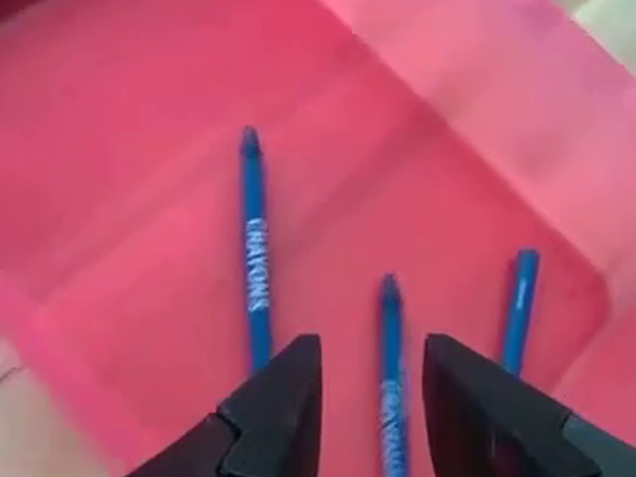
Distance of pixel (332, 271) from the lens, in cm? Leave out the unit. 22.0
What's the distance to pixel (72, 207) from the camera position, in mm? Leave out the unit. 210
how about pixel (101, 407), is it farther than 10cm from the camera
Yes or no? yes
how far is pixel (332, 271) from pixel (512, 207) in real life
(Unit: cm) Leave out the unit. 8.1
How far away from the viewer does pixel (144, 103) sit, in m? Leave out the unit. 0.229
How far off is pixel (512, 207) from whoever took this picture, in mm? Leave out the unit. 245
